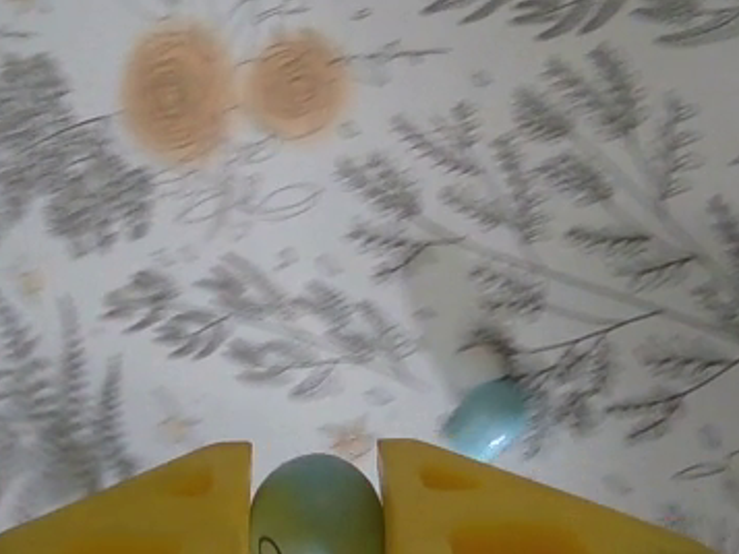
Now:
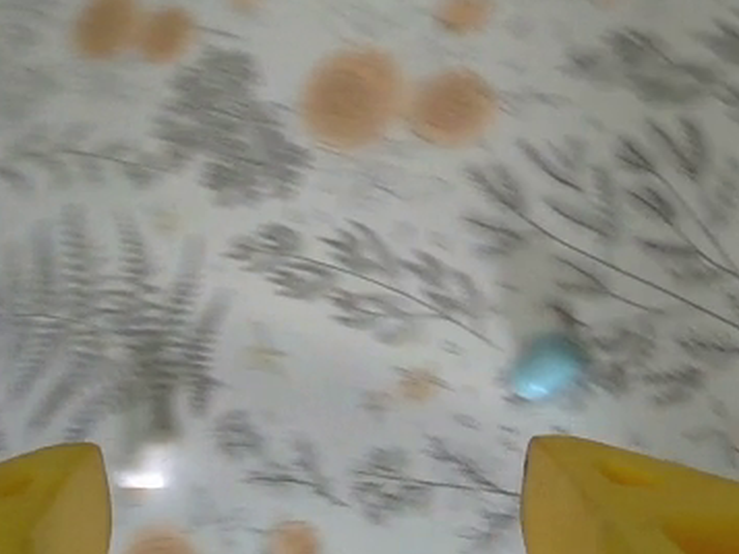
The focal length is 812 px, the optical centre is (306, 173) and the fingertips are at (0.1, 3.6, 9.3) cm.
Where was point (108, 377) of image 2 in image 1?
[30, 467]
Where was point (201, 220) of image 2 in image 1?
[64, 276]
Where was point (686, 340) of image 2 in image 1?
[651, 355]
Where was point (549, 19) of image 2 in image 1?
out of view
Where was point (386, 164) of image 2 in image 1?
[242, 175]
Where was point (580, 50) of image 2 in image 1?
out of view
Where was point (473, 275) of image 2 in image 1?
[378, 305]
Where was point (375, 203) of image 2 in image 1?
[245, 228]
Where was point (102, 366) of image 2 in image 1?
[21, 457]
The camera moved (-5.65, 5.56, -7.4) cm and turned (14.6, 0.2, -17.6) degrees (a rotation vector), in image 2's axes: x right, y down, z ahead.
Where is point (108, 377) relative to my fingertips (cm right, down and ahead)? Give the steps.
In image 1: (30, 467)
Lens distortion: small
Without the rotation = (30, 467) rotated by (-14.6, -0.2, 17.6) degrees = (-127, 610)
Shift in x = -127 − 108 = -235 px
Pixels from centre = -127 − 306 = -433 px
Depth = (focal length × move right − pixels from centre × move ahead) ÷ shift = (812 × (-5.65) − (-433) × (-7.4)) ÷ (-235) = (-4587.8 − 3204.2) ÷ (-235) = -7792 ÷ (-235) = 33.2 cm
Right of the camera = (x − centre x) × depth ÷ focal length = (108 − 306) × 33.2 ÷ 812 = -8.1 cm
Down from the camera = (y − centre y) × depth ÷ focal length = (377 − 173) × 33.2 ÷ 812 = 8.3 cm
From the fingertips = (right, down, depth) − fingertips = (-8.1, 8.3, 33.2) − (0.1, 3.6, 9.3) = (-8.2, 4.7, 23.9) cm
If I closed now, would that point be between the fingertips? no
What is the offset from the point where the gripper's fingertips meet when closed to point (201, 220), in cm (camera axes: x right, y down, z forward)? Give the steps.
In image 1: (64, 276)
Lens distortion: small
Without the rotation = (64, 276) rotated by (-14.6, -0.2, 17.6) degrees = (-6, 409)
Shift in x = -6 − 201 = -207 px
Pixels from centre = -6 − 306 = -312 px
Depth = (focal length × move right − pixels from centre × move ahead) ÷ shift = (812 × (-5.65) − (-312) × (-7.4)) ÷ (-207) = (-4587.8 − 2308.8) ÷ (-207) = -6896.6 ÷ (-207) = 33.3 cm
Right of the camera = (x − centre x) × depth ÷ focal length = (201 − 306) × 33.3 ÷ 812 = -4.3 cm
Down from the camera = (y − centre y) × depth ÷ focal length = (220 − 173) × 33.3 ÷ 812 = 1.9 cm
From the fingertips = (right, down, depth) − fingertips = (-4.3, 1.9, 33.3) − (0.1, 3.6, 9.3) = (-4.4, -1.7, 24.0) cm
If I closed now, would that point be between the fingertips? no
